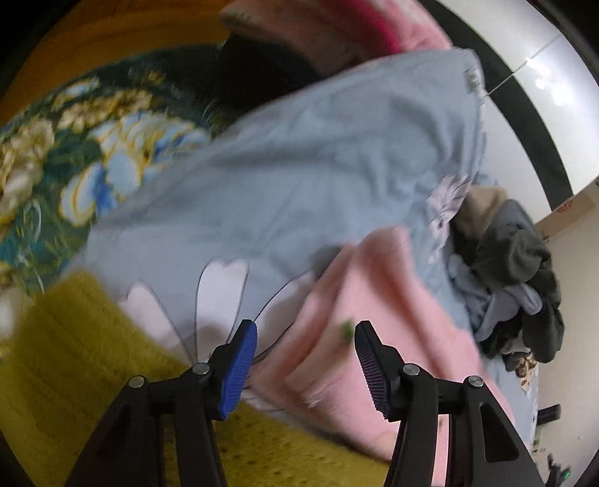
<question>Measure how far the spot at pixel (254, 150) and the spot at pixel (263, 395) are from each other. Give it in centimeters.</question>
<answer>Roughly 16 cm.</answer>
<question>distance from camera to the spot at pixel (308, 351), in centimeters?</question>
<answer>Its depth is about 14 cm.</answer>
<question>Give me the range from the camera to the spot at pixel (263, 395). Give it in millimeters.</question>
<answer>The camera is 129 mm from the spot at pixel (263, 395).</answer>
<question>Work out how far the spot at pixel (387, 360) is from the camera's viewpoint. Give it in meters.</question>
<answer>About 0.08 m.</answer>
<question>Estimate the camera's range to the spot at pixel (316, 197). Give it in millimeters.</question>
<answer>181 mm, roughly.</answer>
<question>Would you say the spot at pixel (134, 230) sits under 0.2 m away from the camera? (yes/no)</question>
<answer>Yes</answer>
